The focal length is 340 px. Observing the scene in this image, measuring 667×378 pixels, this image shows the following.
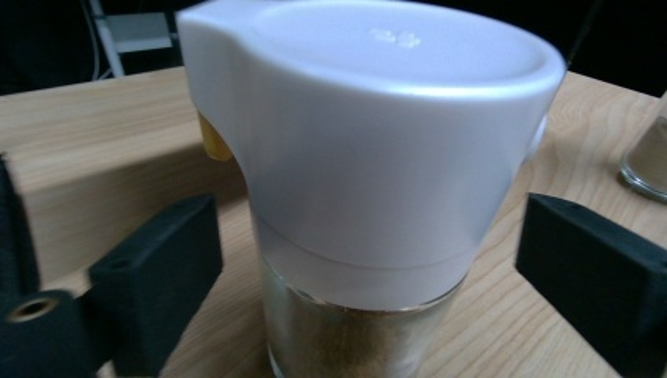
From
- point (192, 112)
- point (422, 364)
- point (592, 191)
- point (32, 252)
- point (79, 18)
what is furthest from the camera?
point (79, 18)

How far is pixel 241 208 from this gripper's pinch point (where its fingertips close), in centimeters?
9.7

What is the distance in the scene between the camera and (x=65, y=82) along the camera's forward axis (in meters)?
1.427

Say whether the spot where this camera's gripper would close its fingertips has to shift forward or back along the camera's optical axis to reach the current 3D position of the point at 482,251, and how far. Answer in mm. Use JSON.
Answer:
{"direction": "forward", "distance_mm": 68}

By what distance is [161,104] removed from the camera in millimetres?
278

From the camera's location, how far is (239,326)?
0.447 ft

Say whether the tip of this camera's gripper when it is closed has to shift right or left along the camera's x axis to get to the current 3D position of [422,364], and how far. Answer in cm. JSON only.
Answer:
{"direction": "right", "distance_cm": 2.5}

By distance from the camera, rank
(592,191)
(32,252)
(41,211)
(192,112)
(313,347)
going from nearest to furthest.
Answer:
(313,347)
(32,252)
(41,211)
(592,191)
(192,112)

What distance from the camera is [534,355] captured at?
13.8 cm

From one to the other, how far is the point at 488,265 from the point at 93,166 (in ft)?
0.766

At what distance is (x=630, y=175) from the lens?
0.242m

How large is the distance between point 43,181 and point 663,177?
1.261 ft

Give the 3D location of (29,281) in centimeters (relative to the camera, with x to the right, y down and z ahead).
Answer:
(-12.5, 3.7, 13.9)

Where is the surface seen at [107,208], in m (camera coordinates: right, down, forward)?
(-0.120, 0.010, 0.180)

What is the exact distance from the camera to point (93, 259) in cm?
15.5

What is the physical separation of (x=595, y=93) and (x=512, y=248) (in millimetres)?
326

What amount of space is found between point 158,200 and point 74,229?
0.039 meters

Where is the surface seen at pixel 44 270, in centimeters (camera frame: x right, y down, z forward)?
(-12.6, 3.5, 14.8)

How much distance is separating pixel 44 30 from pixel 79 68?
0.530 feet

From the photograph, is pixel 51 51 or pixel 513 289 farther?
pixel 51 51

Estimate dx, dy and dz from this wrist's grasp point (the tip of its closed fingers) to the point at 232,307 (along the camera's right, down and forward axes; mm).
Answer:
(-52, 42, 29)

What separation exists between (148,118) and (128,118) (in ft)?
0.047

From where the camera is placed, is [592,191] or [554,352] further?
[592,191]

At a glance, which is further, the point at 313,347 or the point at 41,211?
the point at 41,211

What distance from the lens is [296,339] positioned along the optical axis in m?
0.092

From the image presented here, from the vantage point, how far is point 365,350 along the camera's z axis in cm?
9.0

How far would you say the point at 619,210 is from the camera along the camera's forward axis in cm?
22.1
